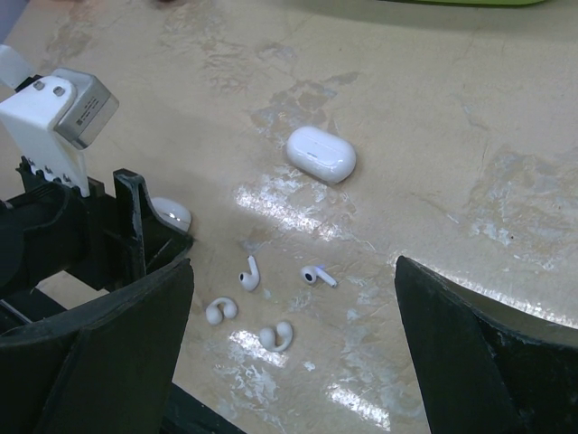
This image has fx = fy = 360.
Q1. Which sits in front relative to the camera, the spot at (393, 278) or the spot at (236, 104)? Format: JSON
A1. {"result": "spot at (393, 278)"}

Q2. Any idea how far the spot at (61, 165) is from the spot at (393, 278) (cm)? Format: JSON
A2. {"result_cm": 24.9}

Q3. Seen from the camera, which is farther off, the spot at (231, 225) or the spot at (354, 320)? Format: JSON
A3. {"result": "spot at (231, 225)"}

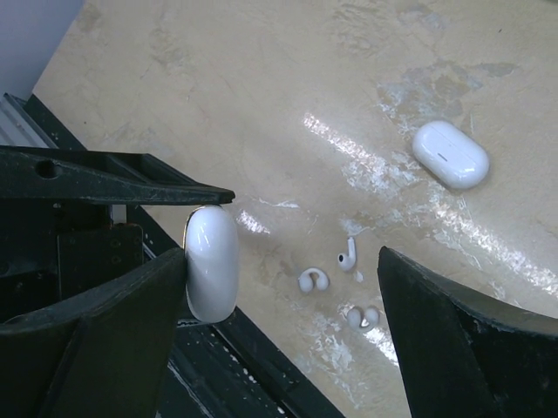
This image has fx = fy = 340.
Q4. Which sits in front relative to the camera, the spot at (238, 98) or the spot at (76, 41)? Format: JSON
A4. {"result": "spot at (238, 98)"}

Q5. Any idea how far the spot at (269, 232) is from the spot at (112, 214) (cm)? Format: JSON
A5. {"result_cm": 17.9}

Q6. Seen from the camera, which is farther off, the spot at (312, 361) or the spot at (263, 131)? Format: JSON
A6. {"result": "spot at (263, 131)"}

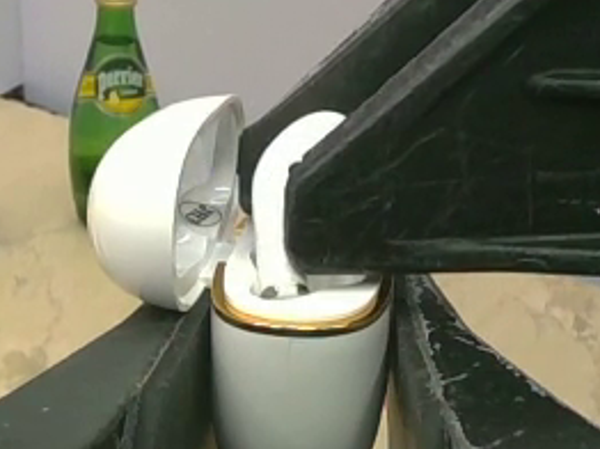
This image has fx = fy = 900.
Q7. Which sits in front relative to the camera, the spot at (1, 246) or the spot at (319, 358)? Format: JSON
A7. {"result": "spot at (319, 358)"}

Q8. Any idea how far the spot at (543, 150) is from the spot at (319, 358) (cm)? Format: JSON
A8. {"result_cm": 3.7}

